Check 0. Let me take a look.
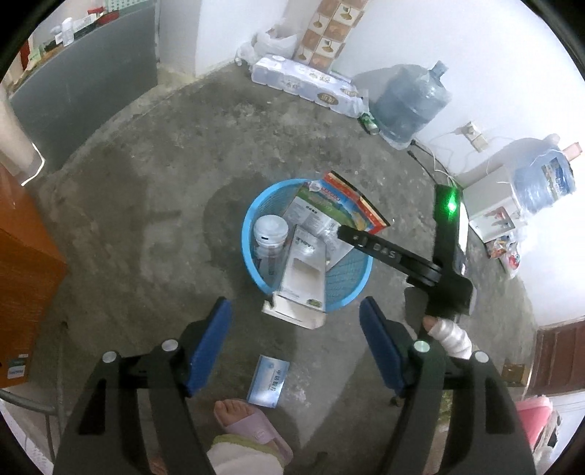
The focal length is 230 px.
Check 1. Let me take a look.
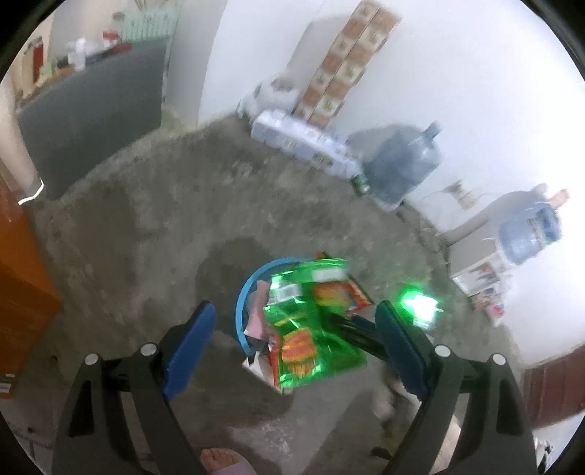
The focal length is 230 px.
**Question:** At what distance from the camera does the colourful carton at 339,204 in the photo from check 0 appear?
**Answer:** 42.5 centimetres

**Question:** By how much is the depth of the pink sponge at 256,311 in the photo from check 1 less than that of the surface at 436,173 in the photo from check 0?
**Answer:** 64.1 centimetres

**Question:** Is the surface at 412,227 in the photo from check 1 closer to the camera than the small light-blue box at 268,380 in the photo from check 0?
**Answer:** no

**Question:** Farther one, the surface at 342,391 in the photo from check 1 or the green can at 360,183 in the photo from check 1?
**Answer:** the green can at 360,183 in the photo from check 1

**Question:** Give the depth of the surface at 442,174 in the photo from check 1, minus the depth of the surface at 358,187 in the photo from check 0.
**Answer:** 19.5 centimetres

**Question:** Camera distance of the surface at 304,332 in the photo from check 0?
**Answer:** 57.4 centimetres

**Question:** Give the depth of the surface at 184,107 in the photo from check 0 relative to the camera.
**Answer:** 66.5 centimetres

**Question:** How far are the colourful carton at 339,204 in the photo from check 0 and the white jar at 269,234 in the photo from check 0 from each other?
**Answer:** 14.6 centimetres

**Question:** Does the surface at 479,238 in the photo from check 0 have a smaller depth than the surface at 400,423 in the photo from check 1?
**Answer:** no

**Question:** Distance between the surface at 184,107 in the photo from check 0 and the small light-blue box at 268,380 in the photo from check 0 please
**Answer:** 94.6 centimetres

